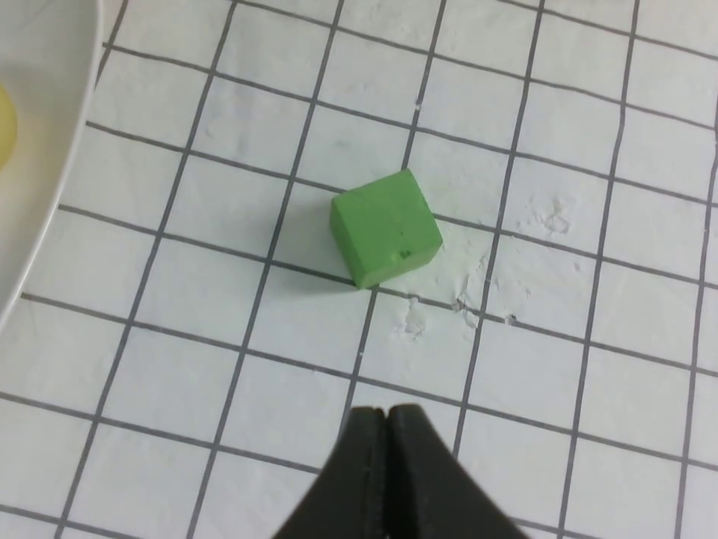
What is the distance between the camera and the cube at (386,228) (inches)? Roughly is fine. 10
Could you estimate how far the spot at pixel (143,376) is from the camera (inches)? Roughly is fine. 11
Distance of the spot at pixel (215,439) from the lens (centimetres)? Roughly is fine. 27
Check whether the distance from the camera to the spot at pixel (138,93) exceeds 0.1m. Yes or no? Yes.
